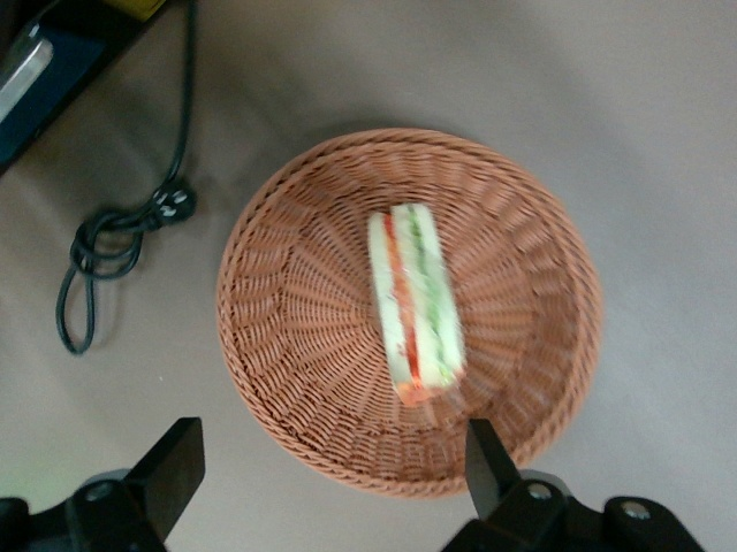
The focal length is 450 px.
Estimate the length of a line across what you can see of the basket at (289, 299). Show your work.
True span ~ 29.3 cm
Edges: (236, 388), (576, 234)
Span in the image = sqrt((576 - 236)**2 + (388 - 234)**2) = 373 px
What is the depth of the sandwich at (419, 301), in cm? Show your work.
True span ~ 5.0 cm
Edges: (378, 310), (452, 295)
Span in the image = sqrt((452 - 378)**2 + (310 - 295)**2) = 76 px
Depth = focal length * true span / span in the image = 450 * 5.0 / 76 = 29.6 cm
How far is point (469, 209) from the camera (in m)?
0.35
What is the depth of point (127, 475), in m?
0.11
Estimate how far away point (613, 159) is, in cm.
33.9
